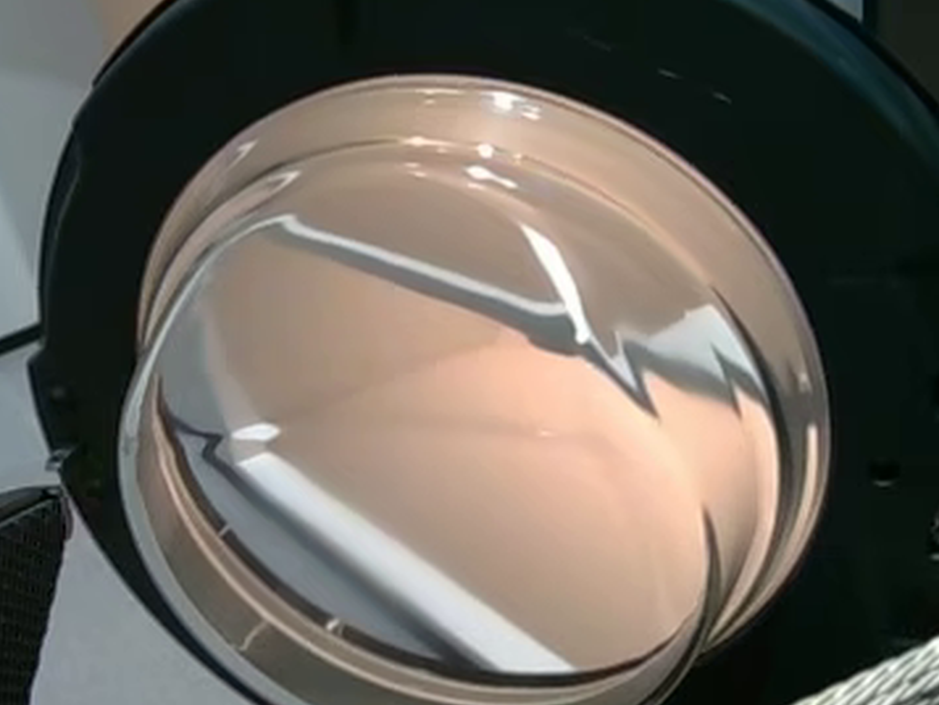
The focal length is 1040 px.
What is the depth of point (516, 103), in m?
0.353
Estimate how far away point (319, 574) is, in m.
0.449
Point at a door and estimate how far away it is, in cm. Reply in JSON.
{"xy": [474, 414], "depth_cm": 38.5}
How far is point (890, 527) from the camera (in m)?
0.394
